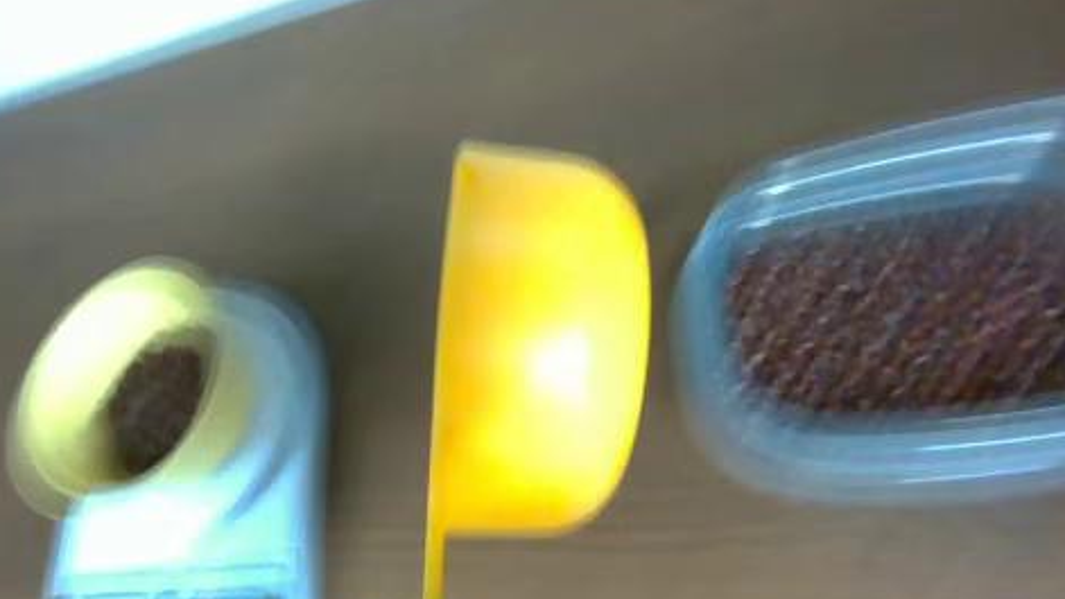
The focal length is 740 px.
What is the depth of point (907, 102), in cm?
36.1
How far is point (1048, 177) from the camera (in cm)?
26.4
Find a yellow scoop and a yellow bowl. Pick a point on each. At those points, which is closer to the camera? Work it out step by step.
Yellow scoop: at (546, 256), depth ≈ 9.9 cm
Yellow bowl: at (148, 306), depth ≈ 39.5 cm
Compare the depths: 9.9 < 39.5
Closer: yellow scoop
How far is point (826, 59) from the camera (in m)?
0.385
